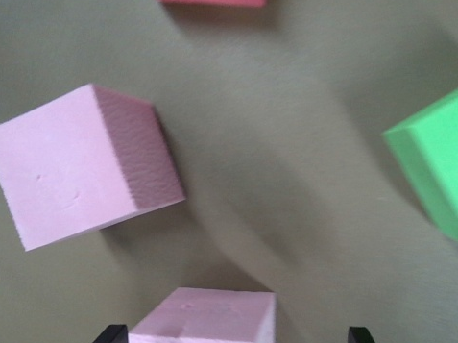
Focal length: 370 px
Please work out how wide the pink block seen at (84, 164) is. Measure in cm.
Roughly 8 cm

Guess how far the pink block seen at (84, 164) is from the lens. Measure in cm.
Roughly 17 cm

